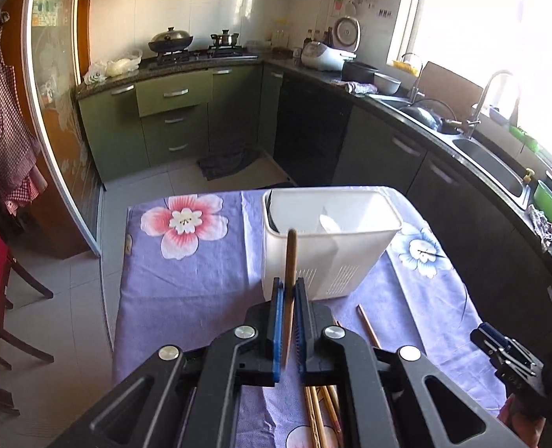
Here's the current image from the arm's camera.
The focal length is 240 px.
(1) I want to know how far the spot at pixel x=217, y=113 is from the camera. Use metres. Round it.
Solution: 1.53 metres
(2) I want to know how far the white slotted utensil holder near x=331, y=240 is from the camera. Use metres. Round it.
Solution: 0.22 metres
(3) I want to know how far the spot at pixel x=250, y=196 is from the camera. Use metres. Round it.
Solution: 0.47 metres
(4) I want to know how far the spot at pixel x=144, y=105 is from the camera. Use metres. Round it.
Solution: 1.14 metres
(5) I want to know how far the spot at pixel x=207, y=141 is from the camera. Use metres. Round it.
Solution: 1.68 metres
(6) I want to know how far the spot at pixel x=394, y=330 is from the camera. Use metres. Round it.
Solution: 0.30 metres
